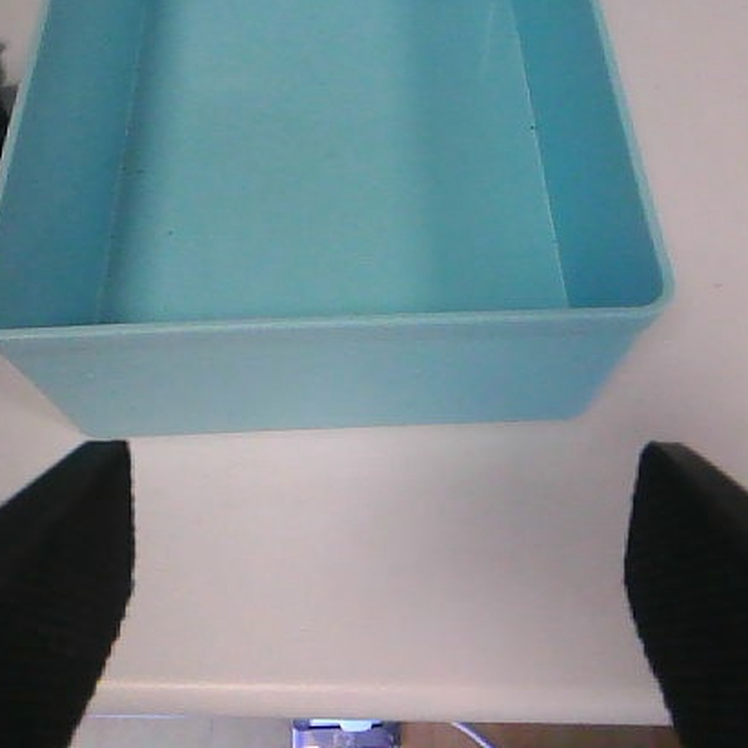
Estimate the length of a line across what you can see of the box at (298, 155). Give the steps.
True span ≈ 23.6 cm
Opposite edges: (4, 155), (636, 155)
Span in pixels = 636 − 4 = 632 px
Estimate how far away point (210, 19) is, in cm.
52.3
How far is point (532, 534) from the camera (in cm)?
37.0
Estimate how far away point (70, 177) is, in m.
0.393
